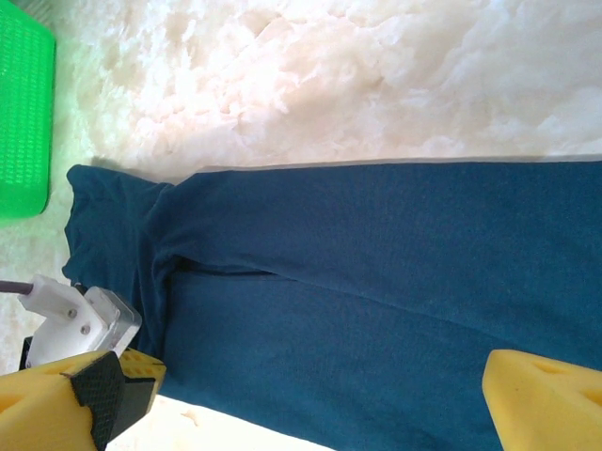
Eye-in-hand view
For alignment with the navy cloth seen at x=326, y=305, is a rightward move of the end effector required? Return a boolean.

true

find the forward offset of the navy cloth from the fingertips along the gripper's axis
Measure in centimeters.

15.3 centimetres

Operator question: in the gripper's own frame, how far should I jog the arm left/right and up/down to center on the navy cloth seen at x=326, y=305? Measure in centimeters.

1.9 centimetres to the right, 9.8 centimetres down

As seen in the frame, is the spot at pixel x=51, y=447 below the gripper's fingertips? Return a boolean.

true

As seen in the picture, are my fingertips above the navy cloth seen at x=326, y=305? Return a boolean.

false

